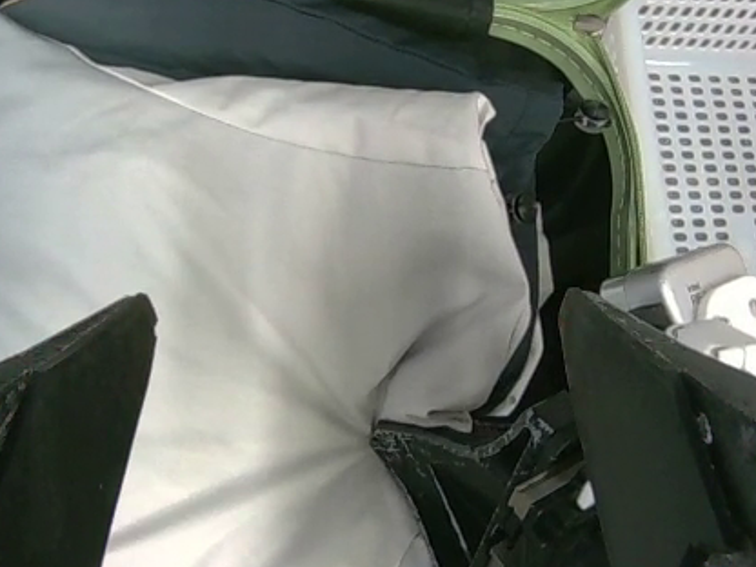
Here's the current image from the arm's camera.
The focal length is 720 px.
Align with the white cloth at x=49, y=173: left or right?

Easy: left.

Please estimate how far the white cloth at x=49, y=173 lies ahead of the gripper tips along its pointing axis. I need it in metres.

Roughly 0.126m ahead of the tips.

